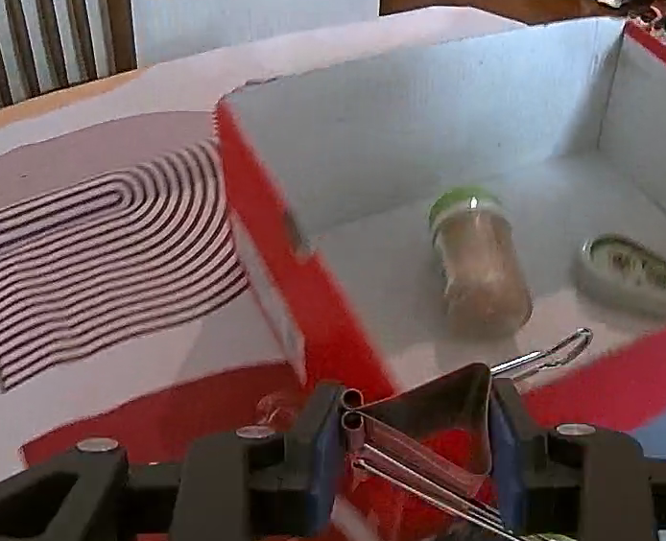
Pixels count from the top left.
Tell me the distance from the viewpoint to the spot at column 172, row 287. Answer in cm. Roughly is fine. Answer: It's roughly 41 centimetres from the lens.
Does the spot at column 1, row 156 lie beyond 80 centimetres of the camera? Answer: nope
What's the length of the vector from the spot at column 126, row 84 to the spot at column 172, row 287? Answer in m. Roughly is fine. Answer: About 0.24 metres apart.
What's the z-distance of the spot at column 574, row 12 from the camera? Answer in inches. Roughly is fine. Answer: The spot at column 574, row 12 sits about 93 inches away.
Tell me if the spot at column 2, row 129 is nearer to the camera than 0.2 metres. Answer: nope
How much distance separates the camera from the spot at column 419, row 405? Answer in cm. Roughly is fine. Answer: Roughly 14 centimetres from the viewpoint.
